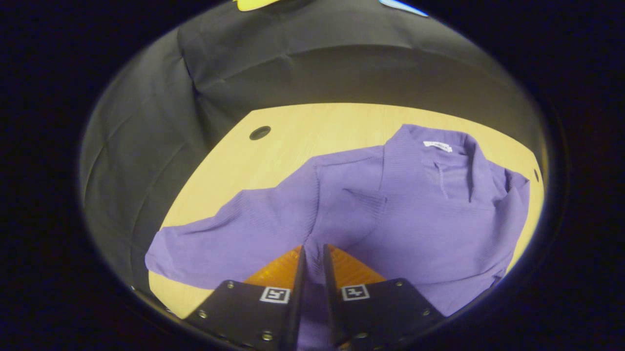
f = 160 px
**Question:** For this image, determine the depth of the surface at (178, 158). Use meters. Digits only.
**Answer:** 0.678

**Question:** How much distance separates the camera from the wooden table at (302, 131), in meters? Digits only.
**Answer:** 0.302

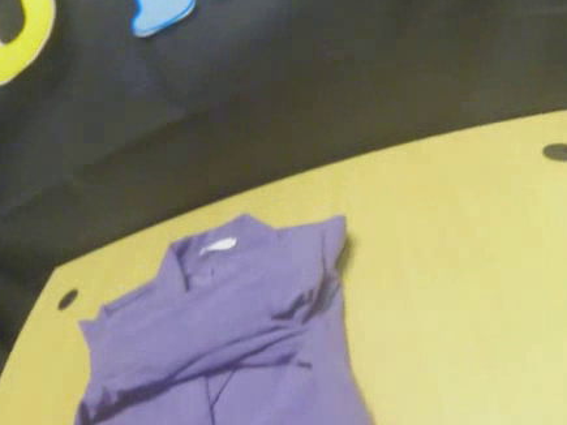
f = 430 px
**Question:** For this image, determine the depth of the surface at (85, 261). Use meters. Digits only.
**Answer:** 0.859

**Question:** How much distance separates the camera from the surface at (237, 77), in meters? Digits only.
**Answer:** 0.639

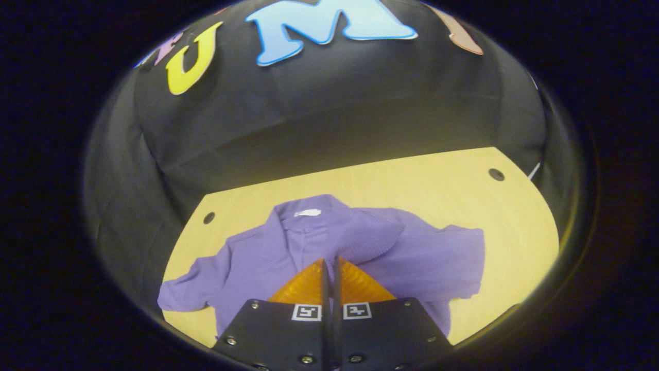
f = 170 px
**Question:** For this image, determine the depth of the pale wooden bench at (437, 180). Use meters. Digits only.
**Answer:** 0.337

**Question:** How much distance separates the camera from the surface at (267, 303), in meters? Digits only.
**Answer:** 0.069

